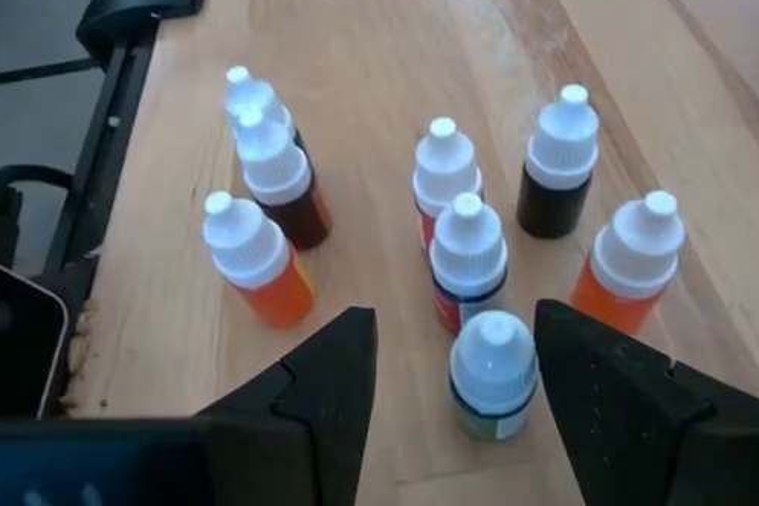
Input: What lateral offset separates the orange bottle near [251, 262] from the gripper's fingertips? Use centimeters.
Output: Approximately 4.8 cm left.
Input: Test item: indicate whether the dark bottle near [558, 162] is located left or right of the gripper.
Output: That's right.
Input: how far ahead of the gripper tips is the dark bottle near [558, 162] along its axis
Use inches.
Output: The dark bottle near [558, 162]: 1.0 in.
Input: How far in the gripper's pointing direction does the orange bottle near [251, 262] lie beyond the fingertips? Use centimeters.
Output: Roughly 1.1 cm ahead of the tips.
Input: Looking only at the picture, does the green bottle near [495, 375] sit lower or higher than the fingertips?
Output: The green bottle near [495, 375] is lower in the picture.
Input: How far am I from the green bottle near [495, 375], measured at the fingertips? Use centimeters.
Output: Distance is 1.5 cm.
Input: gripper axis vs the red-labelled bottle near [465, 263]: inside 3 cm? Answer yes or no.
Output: Yes.
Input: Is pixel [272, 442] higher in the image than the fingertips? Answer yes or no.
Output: No.
